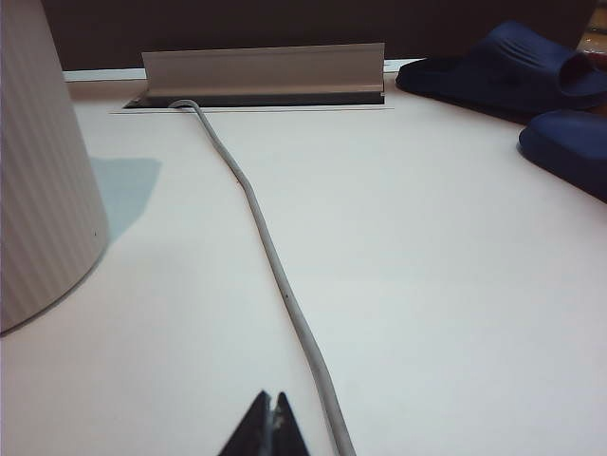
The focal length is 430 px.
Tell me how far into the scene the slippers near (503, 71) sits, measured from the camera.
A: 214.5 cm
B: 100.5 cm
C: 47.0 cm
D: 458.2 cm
C: 47.0 cm
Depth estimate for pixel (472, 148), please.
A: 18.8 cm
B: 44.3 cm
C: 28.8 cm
B: 44.3 cm
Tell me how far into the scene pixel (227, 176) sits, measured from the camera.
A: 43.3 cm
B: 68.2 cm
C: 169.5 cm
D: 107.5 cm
A: 43.3 cm
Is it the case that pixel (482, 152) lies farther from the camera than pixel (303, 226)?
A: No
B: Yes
B: Yes
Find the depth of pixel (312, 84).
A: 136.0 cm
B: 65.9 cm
B: 65.9 cm
